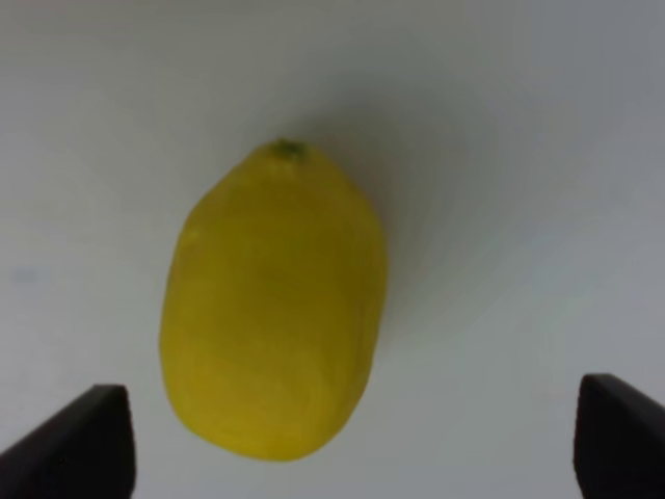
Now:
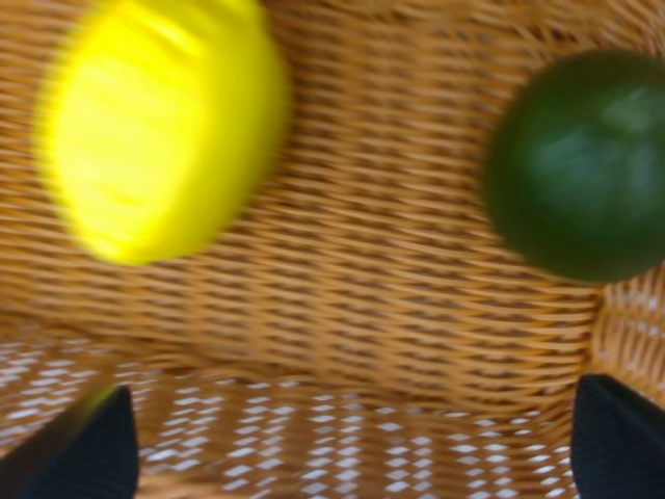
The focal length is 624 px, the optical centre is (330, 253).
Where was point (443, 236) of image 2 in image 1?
out of view
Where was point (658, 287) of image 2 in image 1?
out of view
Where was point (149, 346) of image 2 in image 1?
out of view
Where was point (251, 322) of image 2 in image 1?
out of view
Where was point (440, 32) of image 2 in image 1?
out of view
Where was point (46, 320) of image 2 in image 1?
out of view
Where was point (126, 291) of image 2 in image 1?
out of view
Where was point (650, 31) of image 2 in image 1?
out of view
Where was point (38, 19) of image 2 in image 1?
out of view
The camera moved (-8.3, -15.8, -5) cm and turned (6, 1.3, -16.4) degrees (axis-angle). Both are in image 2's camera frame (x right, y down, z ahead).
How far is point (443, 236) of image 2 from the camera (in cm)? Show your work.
Match in image 1: out of view, so can't triangulate
Depth by eye ~ 22.1 cm
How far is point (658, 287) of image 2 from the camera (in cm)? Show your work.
Match in image 1: out of view, so can't triangulate
Depth by eye ~ 20.6 cm
